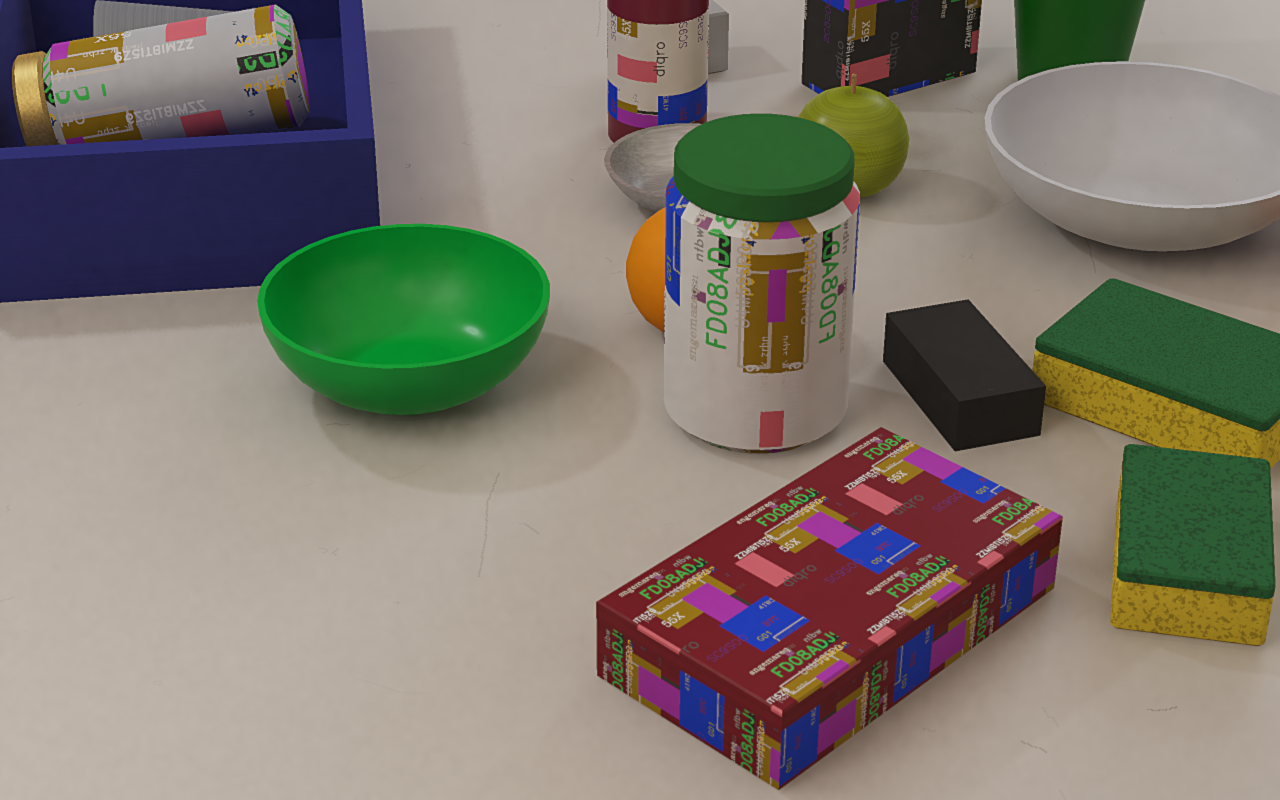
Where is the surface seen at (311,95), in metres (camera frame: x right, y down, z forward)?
(-0.184, -0.170, 1.282)

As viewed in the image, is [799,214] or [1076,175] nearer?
[799,214]

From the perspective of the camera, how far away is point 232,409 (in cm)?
101.2

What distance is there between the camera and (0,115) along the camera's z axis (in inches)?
46.23

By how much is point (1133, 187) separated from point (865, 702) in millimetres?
458

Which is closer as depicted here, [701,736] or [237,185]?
[701,736]

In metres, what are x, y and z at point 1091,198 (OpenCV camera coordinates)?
(0.214, -0.095, 1.086)

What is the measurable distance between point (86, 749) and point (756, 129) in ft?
1.216

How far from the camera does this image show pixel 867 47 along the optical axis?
1.262 metres

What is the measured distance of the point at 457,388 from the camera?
3.193 feet

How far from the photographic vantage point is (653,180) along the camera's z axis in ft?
3.910

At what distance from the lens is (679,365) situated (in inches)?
38.38

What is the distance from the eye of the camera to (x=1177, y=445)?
0.979m

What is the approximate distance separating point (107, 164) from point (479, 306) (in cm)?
18.4

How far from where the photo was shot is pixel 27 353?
41.42 inches

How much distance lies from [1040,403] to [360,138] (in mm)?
338

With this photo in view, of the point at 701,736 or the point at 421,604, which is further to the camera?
the point at 421,604
